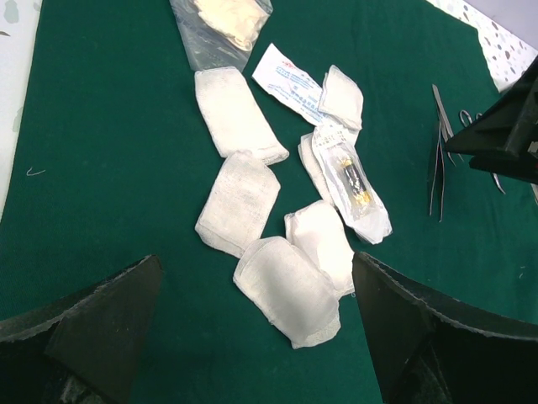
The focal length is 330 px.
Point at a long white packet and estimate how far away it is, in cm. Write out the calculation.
Pixel: (363, 210)
Edges: (319, 126), (378, 242)
Size in the image = sqrt((378 - 319)**2 + (242 - 126)**2) = 130 px
Actual size ~ 11.4 cm
Distance = focal length * actual size / size in the image = 330 * 11.4 / 130 = 28.9 cm
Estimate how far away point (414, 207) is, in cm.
33.3
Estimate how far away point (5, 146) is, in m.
0.178
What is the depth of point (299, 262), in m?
0.219
